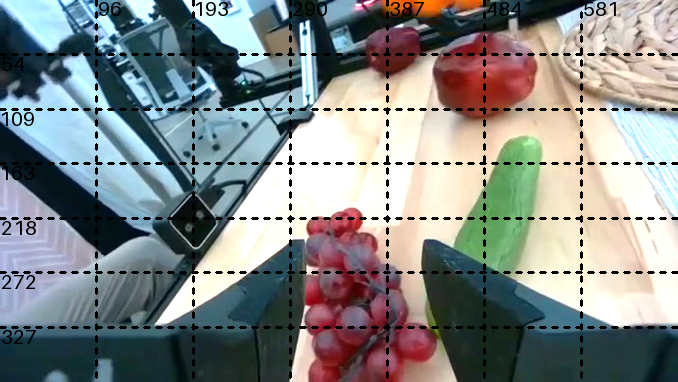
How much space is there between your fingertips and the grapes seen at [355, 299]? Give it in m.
0.094
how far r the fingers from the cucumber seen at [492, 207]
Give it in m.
0.128
